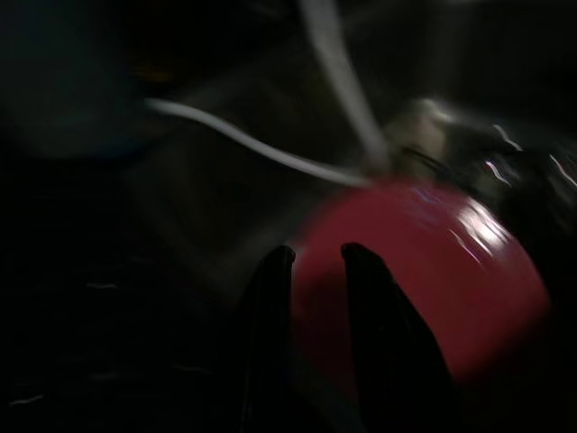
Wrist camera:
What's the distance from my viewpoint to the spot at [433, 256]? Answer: about 23.2 centimeters
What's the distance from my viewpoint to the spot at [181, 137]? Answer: about 32.5 centimeters
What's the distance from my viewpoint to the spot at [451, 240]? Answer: about 24.1 centimeters
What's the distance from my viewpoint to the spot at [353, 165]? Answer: about 46.4 centimeters
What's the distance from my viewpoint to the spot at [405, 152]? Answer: about 52.1 centimeters
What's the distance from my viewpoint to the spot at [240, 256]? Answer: about 37.8 centimeters
